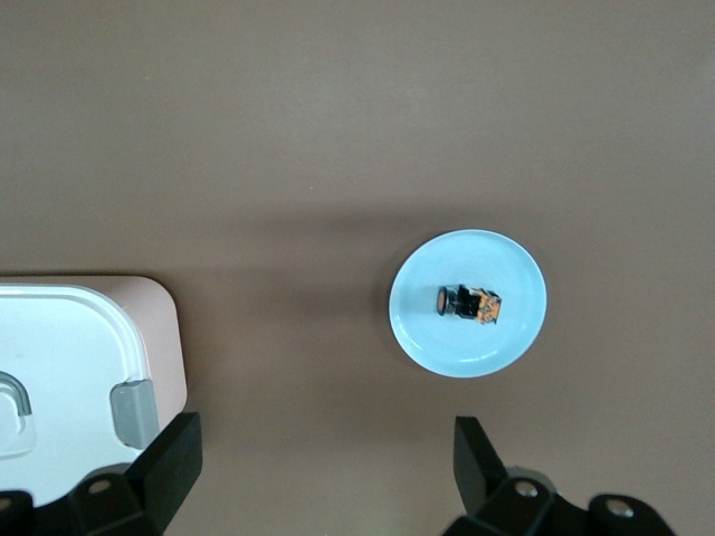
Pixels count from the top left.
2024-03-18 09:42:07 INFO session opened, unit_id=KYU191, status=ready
<question>How should I move, left or right, to get my gripper in line with the point at (x=469, y=303)?</question>
<answer>right</answer>
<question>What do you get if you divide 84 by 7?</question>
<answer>Dividing 84 by 7 gives 12.</answer>
<question>Along the tool's pointing axis, how far past the tip is the point at (x=469, y=303) (centimeters)? A rough figure will do.</question>
<answer>33 centimeters</answer>
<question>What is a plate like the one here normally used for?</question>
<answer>Serving or holding food</answer>
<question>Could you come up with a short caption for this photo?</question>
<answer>A robot gripper hovers above a surface holding a round dish and a lidded container.</answer>
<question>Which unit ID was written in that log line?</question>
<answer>KYU191</answer>
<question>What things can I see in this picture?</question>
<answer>There is a light blue plate with a small black and orange object on it, a white lidded container with grey parts, and two black gripper fingers.</answer>
